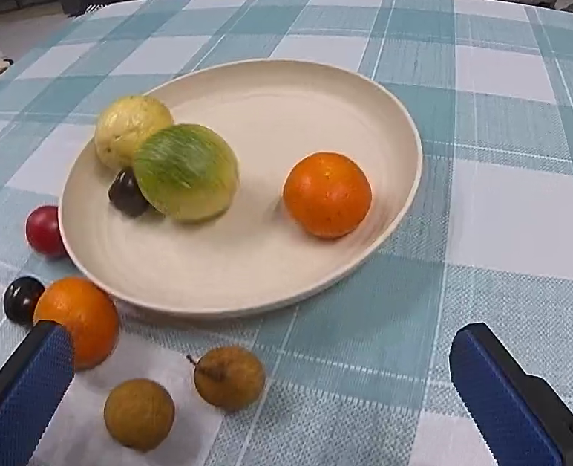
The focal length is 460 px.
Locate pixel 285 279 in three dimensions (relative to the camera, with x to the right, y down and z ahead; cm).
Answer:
(0.0, 2.1, 20.7)

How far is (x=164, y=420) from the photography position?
155mm

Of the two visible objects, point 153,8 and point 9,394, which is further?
point 153,8

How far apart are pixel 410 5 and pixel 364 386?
37.5 centimetres

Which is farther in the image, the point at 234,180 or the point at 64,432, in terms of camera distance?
the point at 234,180

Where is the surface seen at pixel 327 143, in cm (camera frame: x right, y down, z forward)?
(2.4, -5.2, 26.3)

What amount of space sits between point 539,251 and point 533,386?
0.14 m

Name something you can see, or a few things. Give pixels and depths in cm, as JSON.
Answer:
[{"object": "dark plum", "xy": [127, 195], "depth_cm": 23.8}, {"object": "small orange", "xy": [327, 195], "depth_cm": 20.1}, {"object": "green fruit", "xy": [188, 174], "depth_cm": 21.0}, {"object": "cream plate", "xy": [316, 105], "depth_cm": 28.5}, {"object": "yellow fruit", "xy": [132, 129], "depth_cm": 23.7}]

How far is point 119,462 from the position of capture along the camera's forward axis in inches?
6.30

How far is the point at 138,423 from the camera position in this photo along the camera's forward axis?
0.15 meters

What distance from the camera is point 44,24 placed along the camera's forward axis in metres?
1.99

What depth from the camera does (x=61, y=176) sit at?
28.9 cm

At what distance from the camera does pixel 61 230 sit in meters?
0.21

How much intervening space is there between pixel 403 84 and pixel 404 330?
0.19 meters

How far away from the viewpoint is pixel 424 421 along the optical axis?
0.16 meters

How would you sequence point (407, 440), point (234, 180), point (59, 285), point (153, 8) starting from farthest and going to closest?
point (153, 8), point (234, 180), point (59, 285), point (407, 440)

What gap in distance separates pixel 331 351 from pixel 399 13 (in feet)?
1.11

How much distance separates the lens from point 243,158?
10.47 inches
